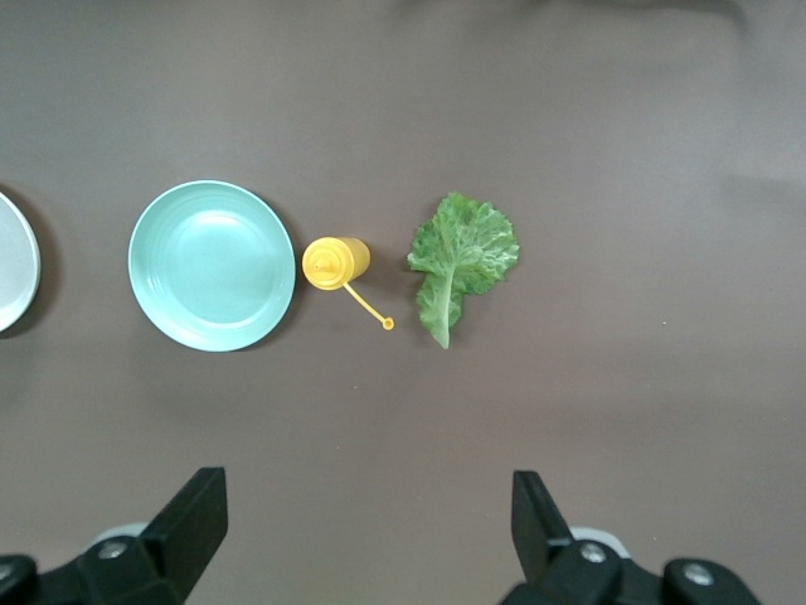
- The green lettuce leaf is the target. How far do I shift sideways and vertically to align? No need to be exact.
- right by 0.08 meters and up by 0.08 meters
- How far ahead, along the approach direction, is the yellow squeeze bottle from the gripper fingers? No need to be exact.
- approx. 0.28 meters
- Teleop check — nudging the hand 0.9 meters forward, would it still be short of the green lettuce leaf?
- no
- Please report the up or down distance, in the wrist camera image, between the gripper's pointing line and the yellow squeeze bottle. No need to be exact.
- up by 0.07 meters
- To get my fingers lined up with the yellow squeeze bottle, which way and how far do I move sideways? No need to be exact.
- left by 0.05 meters
